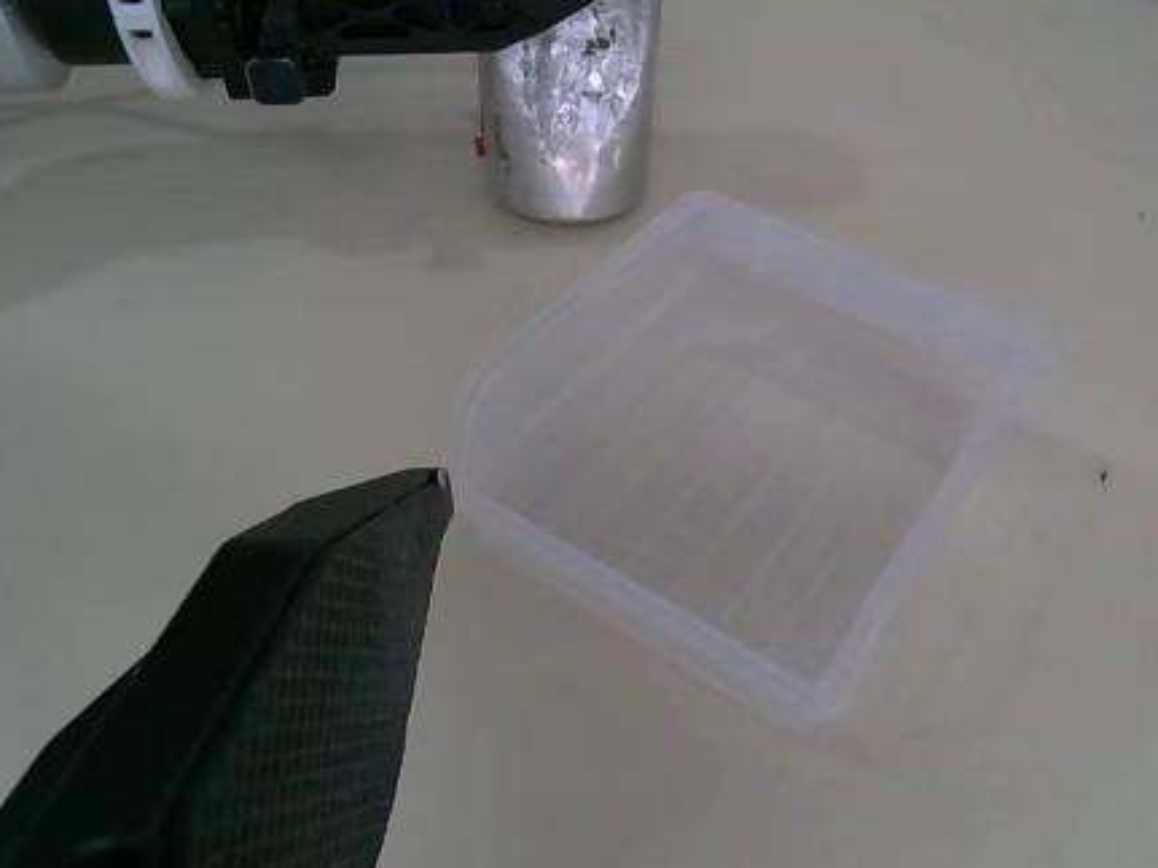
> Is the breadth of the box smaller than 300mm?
yes
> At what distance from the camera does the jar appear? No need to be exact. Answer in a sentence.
From the lens, the jar is about 278mm away.
